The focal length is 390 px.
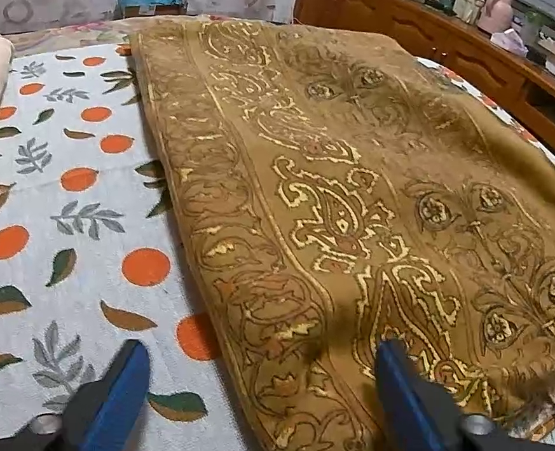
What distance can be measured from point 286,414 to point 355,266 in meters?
0.068

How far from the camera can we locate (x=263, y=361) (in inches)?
4.76

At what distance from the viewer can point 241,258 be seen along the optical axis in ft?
0.486

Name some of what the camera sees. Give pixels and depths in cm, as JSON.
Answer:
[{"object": "orange-print bed sheet", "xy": [47, 268], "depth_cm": 14.8}, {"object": "golden-brown patterned cloth", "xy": [365, 217], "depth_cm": 18.8}]

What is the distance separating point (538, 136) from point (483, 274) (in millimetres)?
1304

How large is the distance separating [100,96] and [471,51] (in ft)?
4.799

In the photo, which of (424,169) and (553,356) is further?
(424,169)

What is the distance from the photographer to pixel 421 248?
7.10 inches

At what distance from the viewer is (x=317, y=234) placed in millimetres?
169

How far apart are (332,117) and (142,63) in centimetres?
15.0

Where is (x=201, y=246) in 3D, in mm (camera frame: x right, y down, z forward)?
(-30, 8, 152)

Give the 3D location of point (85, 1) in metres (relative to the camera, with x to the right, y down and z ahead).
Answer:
(-0.942, -1.147, 1.581)

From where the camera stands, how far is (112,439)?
78 millimetres

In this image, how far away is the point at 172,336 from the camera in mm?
141

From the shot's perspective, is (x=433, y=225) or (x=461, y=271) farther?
(x=433, y=225)

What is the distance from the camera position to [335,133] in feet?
0.799

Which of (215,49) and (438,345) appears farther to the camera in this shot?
(215,49)

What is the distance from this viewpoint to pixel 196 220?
0.533ft
